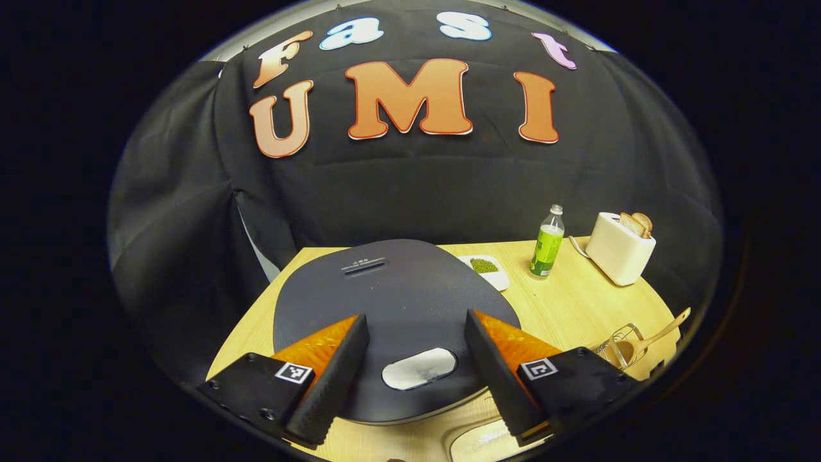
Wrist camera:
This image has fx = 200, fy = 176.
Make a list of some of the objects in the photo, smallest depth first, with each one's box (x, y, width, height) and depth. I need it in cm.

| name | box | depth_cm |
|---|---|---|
| white oval object | [382, 347, 75, 44] | 11.9 |
| dark gray board | [273, 239, 247, 185] | 18.7 |
| green plastic bottle | [530, 205, 34, 72] | 37.5 |
| orange letter | [346, 59, 126, 81] | 42.1 |
| white plate | [457, 255, 53, 36] | 44.2 |
| green food | [470, 259, 29, 14] | 50.2 |
| orange letter | [249, 80, 64, 78] | 55.5 |

